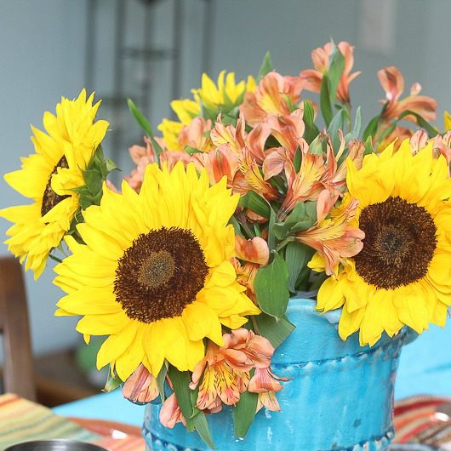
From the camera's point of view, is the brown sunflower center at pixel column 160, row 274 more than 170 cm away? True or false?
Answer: false
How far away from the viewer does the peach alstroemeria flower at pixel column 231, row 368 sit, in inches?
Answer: approx. 40.3 in
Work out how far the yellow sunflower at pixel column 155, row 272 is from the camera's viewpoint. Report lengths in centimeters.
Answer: approx. 101.0 cm
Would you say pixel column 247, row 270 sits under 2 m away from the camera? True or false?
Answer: true
